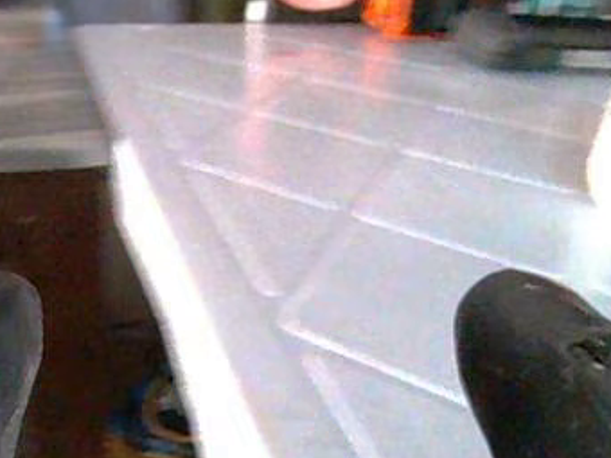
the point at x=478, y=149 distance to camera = 18.0 in.
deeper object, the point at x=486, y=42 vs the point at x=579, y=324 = The point at x=486, y=42.
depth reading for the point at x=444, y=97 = 22.1 in.
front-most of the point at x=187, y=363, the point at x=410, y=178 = The point at x=187, y=363.
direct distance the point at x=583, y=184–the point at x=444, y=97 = 6.5 in.
